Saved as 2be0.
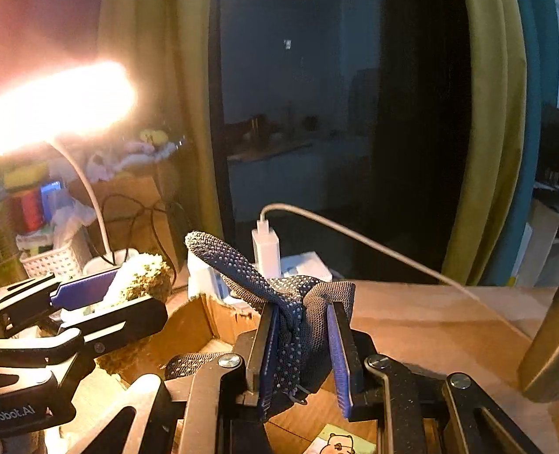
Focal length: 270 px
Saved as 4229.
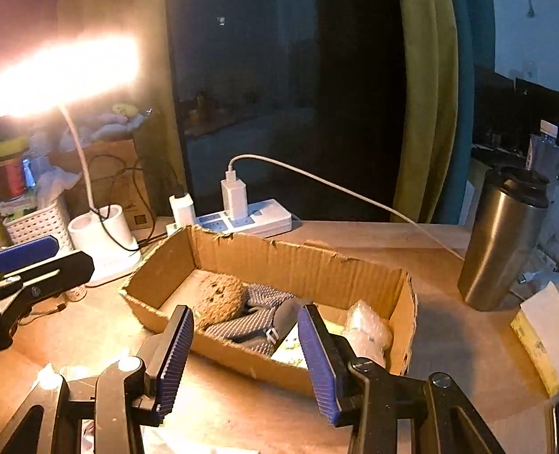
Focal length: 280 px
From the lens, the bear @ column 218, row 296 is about 27.1 cm away.
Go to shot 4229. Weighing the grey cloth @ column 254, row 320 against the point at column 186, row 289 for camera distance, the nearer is the grey cloth @ column 254, row 320.
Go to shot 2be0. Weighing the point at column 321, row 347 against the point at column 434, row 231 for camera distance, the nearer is the point at column 321, row 347.
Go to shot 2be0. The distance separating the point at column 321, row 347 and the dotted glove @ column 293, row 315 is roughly 1.9 cm.
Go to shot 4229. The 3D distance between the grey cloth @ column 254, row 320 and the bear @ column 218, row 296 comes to 4.8 cm.
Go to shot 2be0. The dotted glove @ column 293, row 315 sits 11.5 cm from the camera.
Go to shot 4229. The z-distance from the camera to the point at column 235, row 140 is 73.0 cm.
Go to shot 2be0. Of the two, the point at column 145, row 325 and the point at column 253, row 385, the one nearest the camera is the point at column 253, row 385.
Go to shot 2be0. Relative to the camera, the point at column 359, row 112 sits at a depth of 65.0 cm.
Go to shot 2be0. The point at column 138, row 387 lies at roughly 6.2 cm from the camera.
